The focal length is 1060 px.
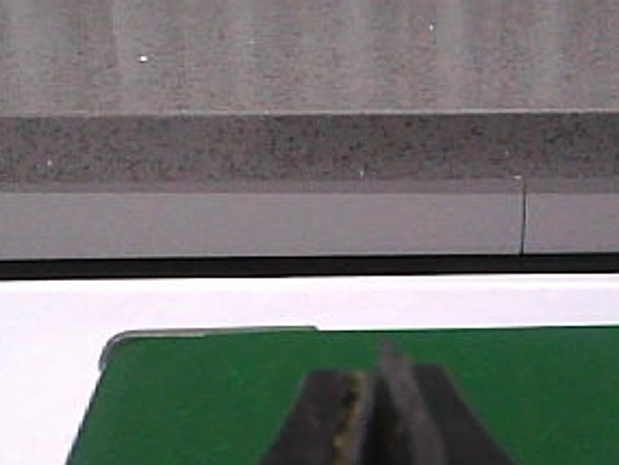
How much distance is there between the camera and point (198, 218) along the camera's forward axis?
59.8cm

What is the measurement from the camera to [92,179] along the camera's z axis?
1.919 feet

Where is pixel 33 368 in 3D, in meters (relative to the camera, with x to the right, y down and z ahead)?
(-0.131, 0.064, 0.521)

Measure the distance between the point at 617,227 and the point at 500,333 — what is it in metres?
0.223

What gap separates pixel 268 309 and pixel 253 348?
17.1cm

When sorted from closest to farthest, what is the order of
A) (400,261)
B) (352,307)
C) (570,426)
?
1. (570,426)
2. (352,307)
3. (400,261)

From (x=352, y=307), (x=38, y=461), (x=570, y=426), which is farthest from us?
(x=352, y=307)

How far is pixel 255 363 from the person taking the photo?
384 mm

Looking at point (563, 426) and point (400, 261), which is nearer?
point (563, 426)

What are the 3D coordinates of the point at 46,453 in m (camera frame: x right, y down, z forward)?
(-0.109, 0.091, 0.456)

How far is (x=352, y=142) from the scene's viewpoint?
22.16 inches

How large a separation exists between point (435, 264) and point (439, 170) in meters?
0.061

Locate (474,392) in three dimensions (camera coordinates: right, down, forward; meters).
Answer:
(0.056, 0.054, 0.363)

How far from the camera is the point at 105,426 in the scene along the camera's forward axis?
1.160ft

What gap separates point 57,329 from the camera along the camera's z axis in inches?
21.82

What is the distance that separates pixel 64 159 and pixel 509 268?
25.3 cm

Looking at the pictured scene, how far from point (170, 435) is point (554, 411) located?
12.5 cm

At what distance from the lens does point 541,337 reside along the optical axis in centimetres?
39.2

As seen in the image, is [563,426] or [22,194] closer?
[563,426]

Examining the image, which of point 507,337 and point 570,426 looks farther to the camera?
point 507,337

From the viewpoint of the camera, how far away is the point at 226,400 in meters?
0.364

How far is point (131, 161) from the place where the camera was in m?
0.578

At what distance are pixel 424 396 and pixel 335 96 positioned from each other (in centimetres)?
47.8
